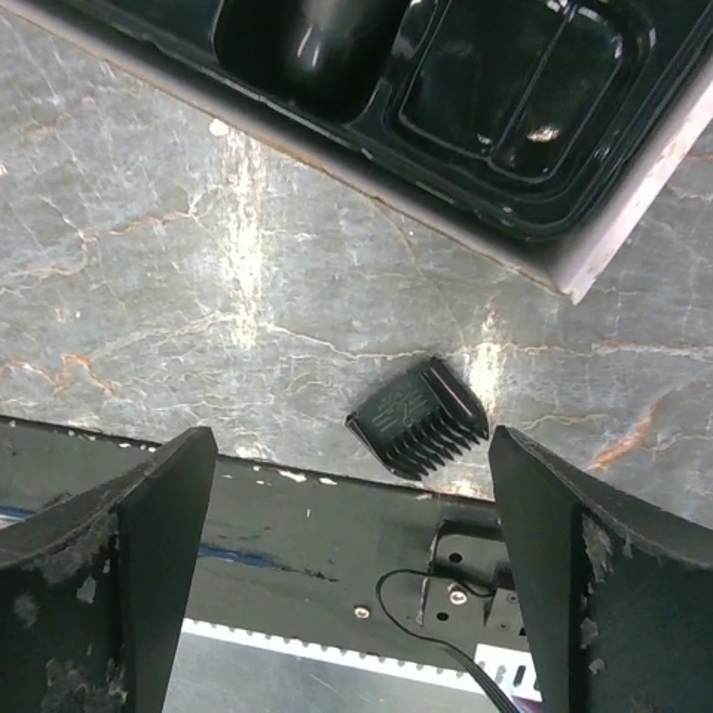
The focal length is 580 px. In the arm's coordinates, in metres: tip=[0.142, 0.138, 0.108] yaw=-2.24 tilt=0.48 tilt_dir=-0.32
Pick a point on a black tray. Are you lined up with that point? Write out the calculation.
Black tray: at (513, 107)
Where the gripper would land: (396, 311)
Offset right in the picture ≈ 0.037 m
Offset up in the picture ≈ 0.078 m
Picture right, in the arm's axes = (cos(yaw), sin(yaw)) = (cos(-2.24), sin(-2.24)) = (-0.620, -0.784)
Picture up, in the arm's axes = (-sin(yaw), cos(yaw)) = (0.784, -0.620)
Move = offset right × picture right + offset up × picture up = 0.037 × (-0.620, -0.784) + 0.078 × (0.784, -0.620) = (0.038, -0.077) m
Goal = tip + move = (0.142, 0.138) + (0.038, -0.077) = (0.180, 0.061) m
Distance to move = √(0.038² + (-0.077)²) = 0.086 m
Lined up (within 0.02 m)? 0.086 ≥ 0.02, so no
